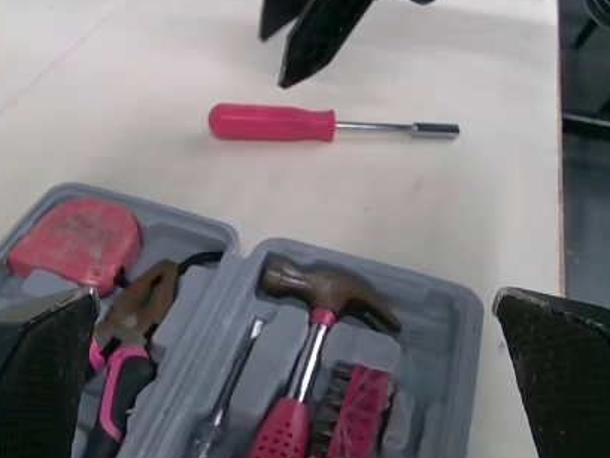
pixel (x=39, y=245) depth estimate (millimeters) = 297
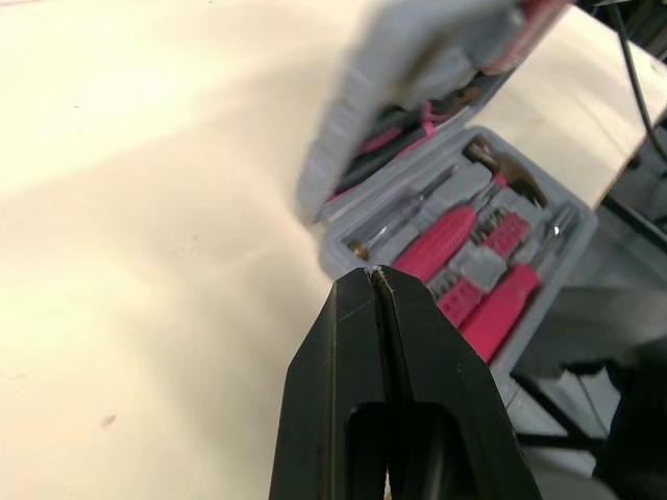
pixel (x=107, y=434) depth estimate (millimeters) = 156
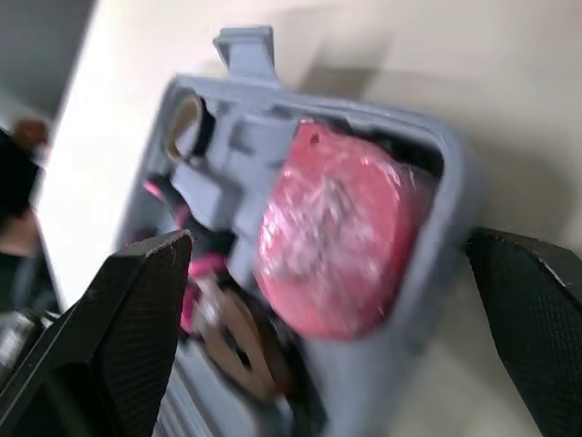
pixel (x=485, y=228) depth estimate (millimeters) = 92
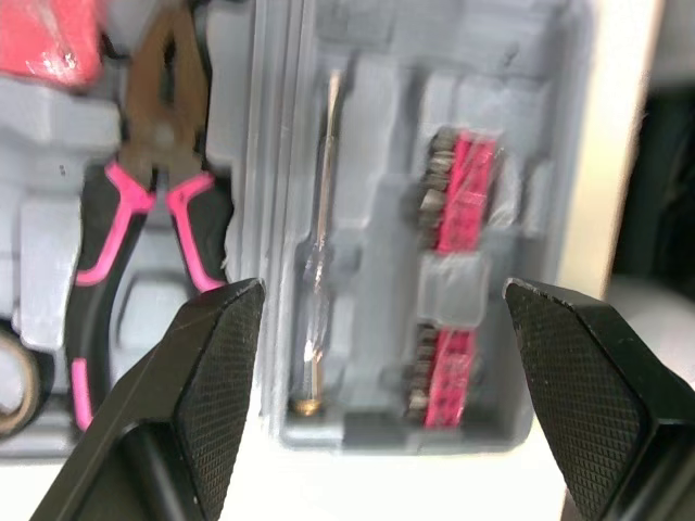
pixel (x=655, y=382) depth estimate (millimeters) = 62
